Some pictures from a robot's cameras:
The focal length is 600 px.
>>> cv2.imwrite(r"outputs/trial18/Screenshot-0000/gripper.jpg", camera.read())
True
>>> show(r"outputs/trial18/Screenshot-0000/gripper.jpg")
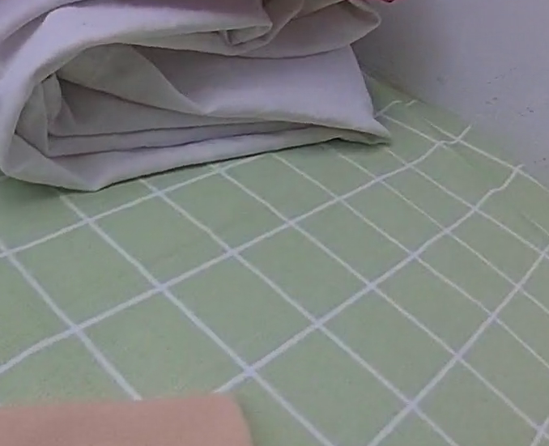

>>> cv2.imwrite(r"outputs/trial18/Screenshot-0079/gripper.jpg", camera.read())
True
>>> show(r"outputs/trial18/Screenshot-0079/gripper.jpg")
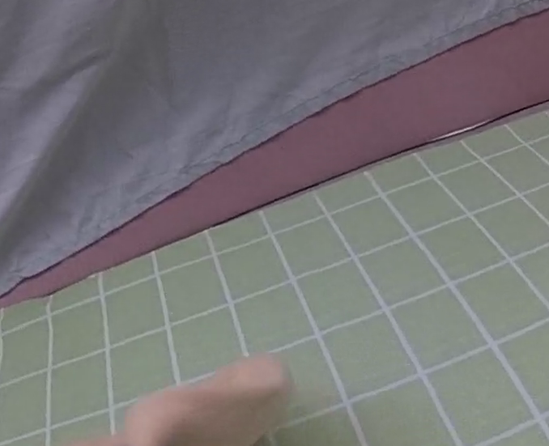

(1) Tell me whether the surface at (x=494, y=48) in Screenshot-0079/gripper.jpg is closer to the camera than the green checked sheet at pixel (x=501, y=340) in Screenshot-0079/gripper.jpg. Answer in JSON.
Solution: {"value": false}
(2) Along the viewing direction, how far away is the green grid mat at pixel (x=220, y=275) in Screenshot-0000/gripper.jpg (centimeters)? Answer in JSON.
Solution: {"value_cm": 23.2}
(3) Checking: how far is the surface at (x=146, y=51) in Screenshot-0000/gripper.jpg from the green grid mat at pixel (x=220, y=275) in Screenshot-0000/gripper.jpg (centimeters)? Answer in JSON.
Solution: {"value_cm": 11.2}
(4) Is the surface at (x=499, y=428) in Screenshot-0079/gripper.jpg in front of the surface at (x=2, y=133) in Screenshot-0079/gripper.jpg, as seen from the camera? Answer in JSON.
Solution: {"value": true}
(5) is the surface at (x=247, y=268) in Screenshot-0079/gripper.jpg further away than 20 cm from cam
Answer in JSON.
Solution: {"value": true}
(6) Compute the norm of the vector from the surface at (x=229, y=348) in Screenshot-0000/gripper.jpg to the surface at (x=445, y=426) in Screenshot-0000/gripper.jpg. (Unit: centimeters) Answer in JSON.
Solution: {"value_cm": 8.3}
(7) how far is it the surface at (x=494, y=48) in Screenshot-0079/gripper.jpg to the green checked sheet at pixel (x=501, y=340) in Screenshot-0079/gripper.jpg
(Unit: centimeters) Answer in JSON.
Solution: {"value_cm": 24.0}
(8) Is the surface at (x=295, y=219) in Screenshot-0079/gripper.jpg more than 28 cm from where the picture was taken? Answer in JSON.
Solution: {"value": true}
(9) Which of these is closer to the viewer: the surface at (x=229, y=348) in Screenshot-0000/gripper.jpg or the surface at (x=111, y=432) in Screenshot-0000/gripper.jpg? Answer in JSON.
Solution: {"value": "surface at (x=111, y=432) in Screenshot-0000/gripper.jpg"}
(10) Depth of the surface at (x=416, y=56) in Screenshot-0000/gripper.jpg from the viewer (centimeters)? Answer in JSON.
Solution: {"value_cm": 41.9}
